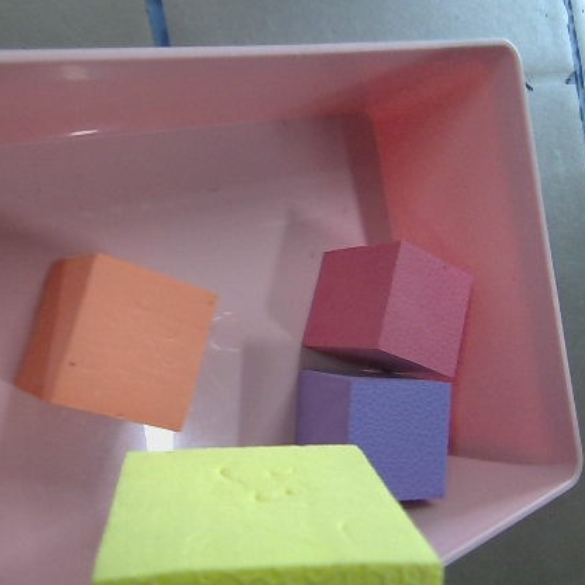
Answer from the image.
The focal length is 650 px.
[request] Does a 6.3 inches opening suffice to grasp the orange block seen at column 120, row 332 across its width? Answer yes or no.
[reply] yes
